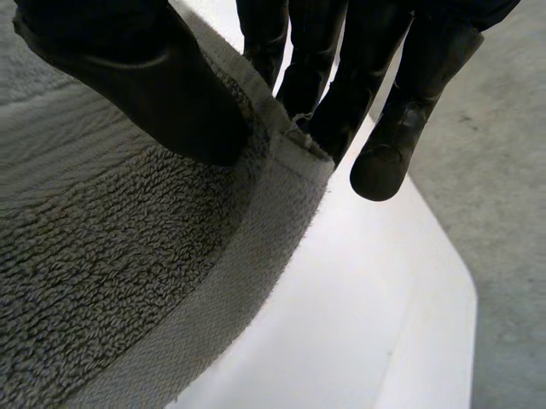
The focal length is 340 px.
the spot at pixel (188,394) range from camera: 15.9 centimeters
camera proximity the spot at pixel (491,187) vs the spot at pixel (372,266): the spot at pixel (372,266)
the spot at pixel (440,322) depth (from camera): 37.4 centimeters
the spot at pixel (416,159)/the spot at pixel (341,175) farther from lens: the spot at pixel (416,159)
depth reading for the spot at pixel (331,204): 31.8 centimeters
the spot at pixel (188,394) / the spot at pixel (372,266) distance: 21.4 centimeters
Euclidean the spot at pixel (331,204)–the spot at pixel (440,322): 19.7 centimeters
